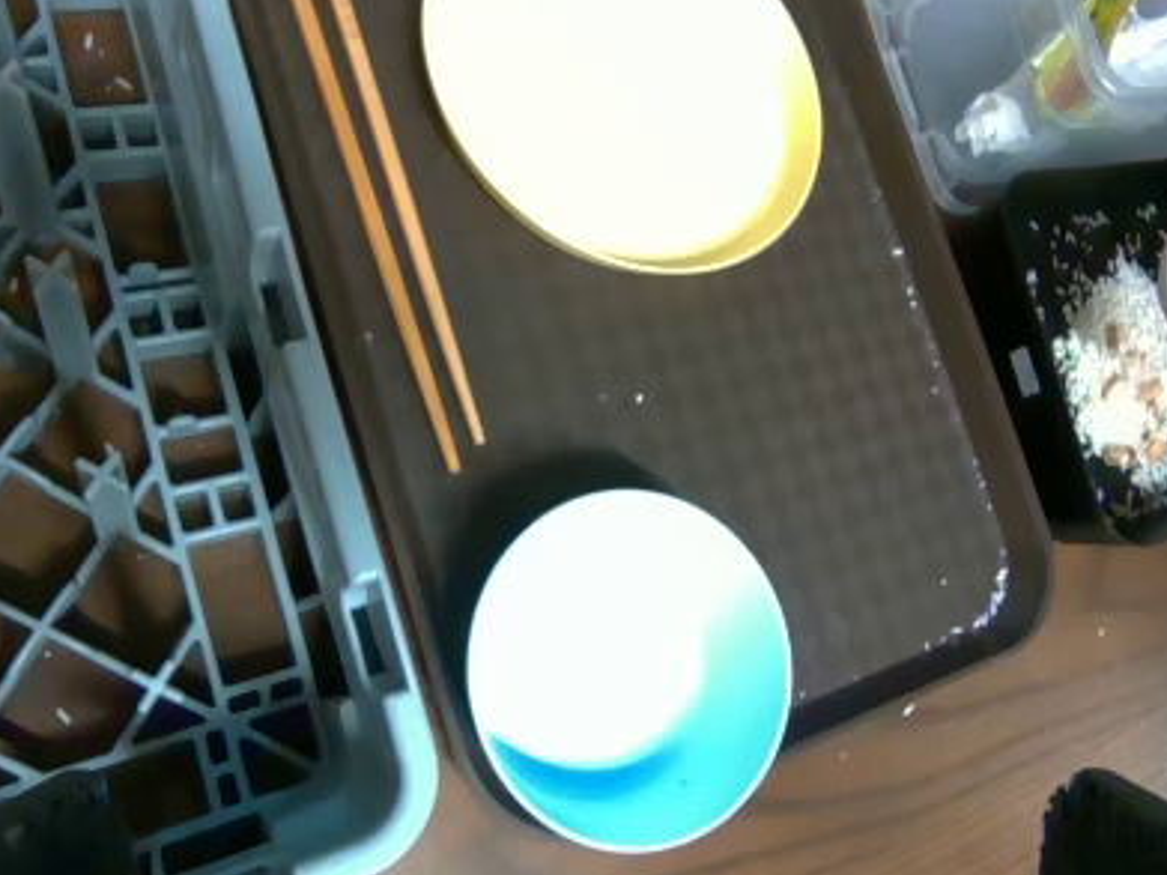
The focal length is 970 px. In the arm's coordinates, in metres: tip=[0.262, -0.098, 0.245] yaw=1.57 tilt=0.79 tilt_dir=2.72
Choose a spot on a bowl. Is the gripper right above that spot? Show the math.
Bowl: pixel (631, 655)
Where the gripper would land: (281, 758)
Error right in the picture ≈ 0.126 m
Error up in the picture ≈ 0.037 m
Picture right, in the arm's axes = (cos(yaw), sin(yaw)) = (cos(1.57), sin(1.57)) = (0.001, 1.000)
Picture up, in the arm's axes = (-sin(yaw), cos(yaw)) = (-1.000, 0.001)
Move = error right × picture right + error up × picture up = 0.126 × (0.001, 1.000) + 0.037 × (-1.000, 0.001) = (-0.037, 0.126) m
New position = tip + move = (0.262, -0.098) + (-0.037, 0.126) = (0.225, 0.028) m
Length of the move = √((-0.037)² + 0.126²) = 0.131 m
Lined up (within 0.02 m)? 0.131 ≥ 0.02, so no
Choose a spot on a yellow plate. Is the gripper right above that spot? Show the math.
Yellow plate: pixel (622, 79)
Where the gripper would land: (281, 758)
Error right in the picture ≈ 0.121 m
Error up in the picture ≈ 0.286 m
Picture right, in the arm's axes = (cos(yaw), sin(yaw)) = (cos(1.57), sin(1.57)) = (0.001, 1.000)
Picture up, in the arm's axes = (-sin(yaw), cos(yaw)) = (-1.000, 0.001)
Move = error right × picture right + error up × picture up = 0.121 × (0.001, 1.000) + 0.286 × (-1.000, 0.001) = (-0.286, 0.121) m
New position = tip + move = (0.262, -0.098) + (-0.286, 0.121) = (-0.024, 0.023) m
Length of the move = √((-0.286)² + 0.121²) = 0.311 m
Lined up (within 0.02 m)? 0.311 ≥ 0.02, so no
